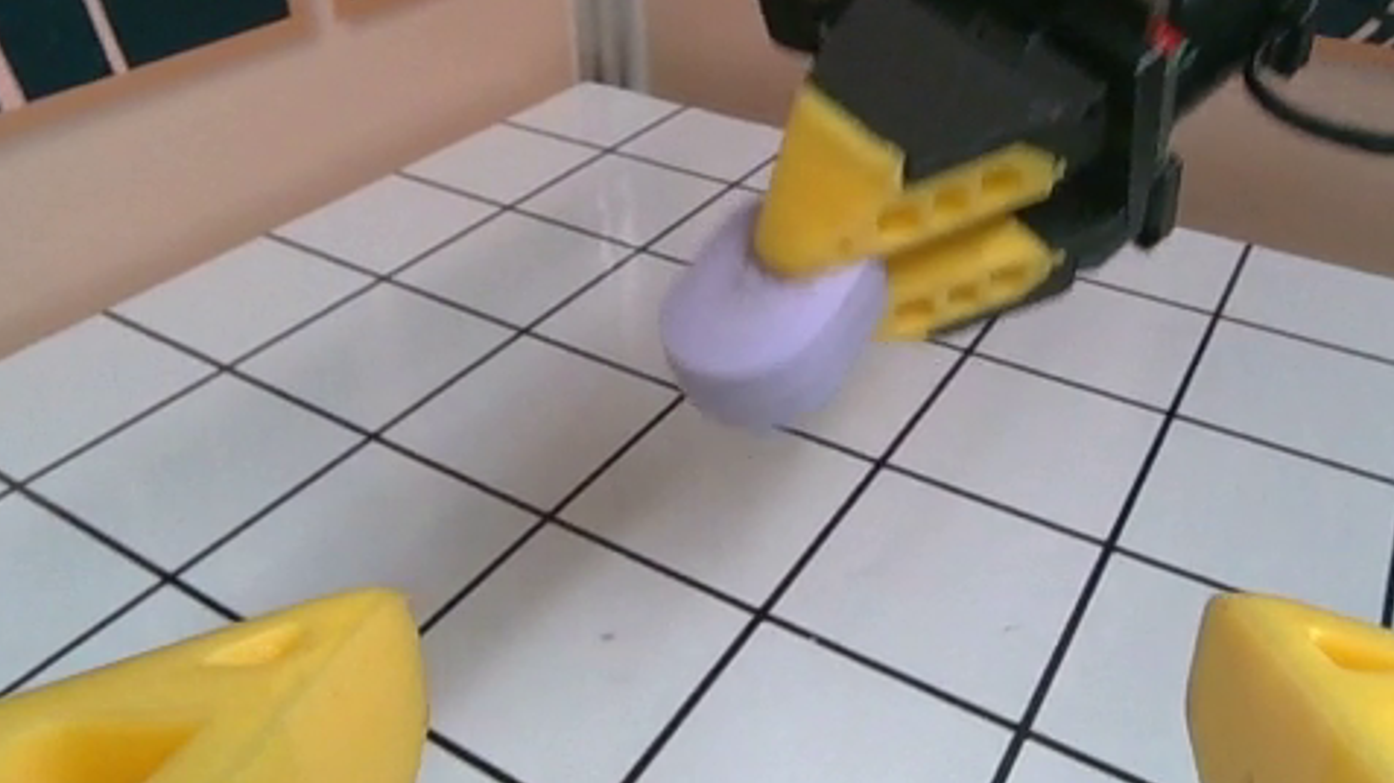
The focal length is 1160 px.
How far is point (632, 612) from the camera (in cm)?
42.1
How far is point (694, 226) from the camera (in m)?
0.688
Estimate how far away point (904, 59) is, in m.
0.249
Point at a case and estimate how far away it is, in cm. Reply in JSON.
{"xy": [772, 346], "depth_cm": 23.9}
